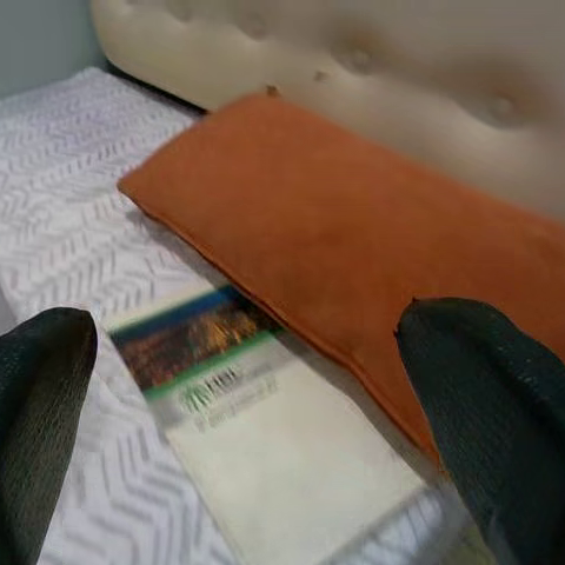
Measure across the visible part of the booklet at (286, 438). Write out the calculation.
Real span ~ 27.0 cm
Edges: (199, 291), (348, 543)
Span in pixels = sqrt((348 - 199)**2 + (543 - 291)**2) = 293 px
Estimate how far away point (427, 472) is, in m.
0.380
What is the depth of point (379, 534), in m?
0.354
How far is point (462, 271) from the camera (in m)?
0.372
